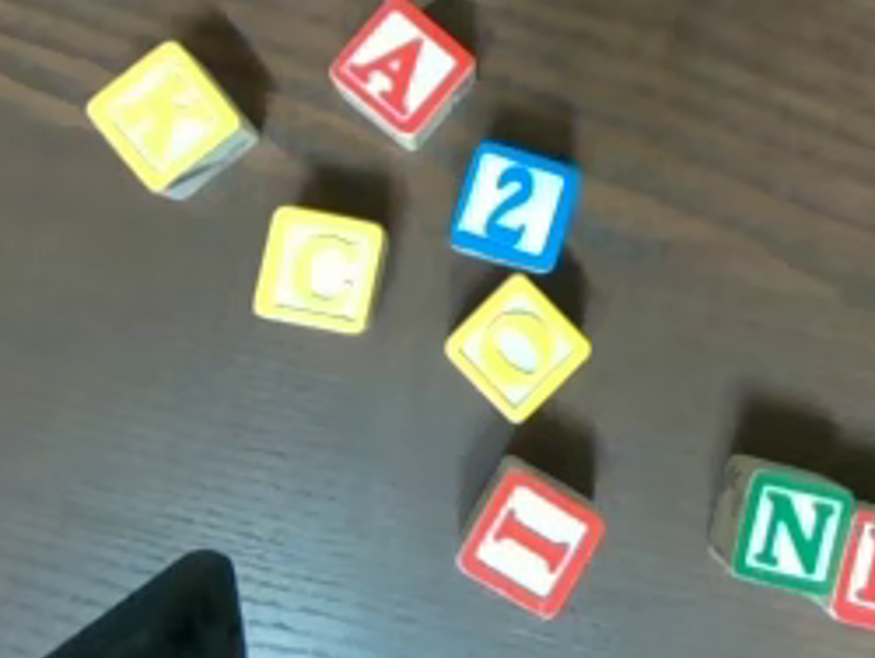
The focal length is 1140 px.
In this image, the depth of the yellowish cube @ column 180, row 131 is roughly 12 inches.
